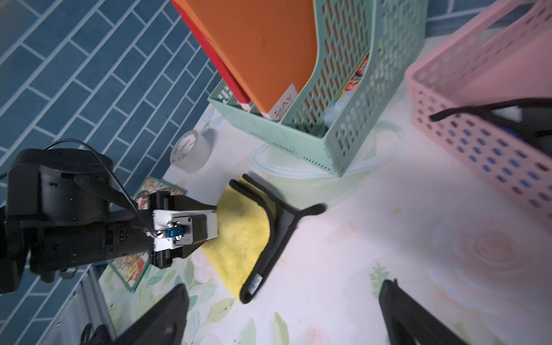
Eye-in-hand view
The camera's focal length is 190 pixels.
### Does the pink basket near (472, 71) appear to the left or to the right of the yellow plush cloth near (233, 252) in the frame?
right

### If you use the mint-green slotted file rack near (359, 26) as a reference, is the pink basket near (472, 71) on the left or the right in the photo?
right

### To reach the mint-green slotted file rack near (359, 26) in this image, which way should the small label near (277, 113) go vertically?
up

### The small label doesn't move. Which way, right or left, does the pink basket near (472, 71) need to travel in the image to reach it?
left

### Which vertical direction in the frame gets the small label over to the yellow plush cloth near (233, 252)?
down

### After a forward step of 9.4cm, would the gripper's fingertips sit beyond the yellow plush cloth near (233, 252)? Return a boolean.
false

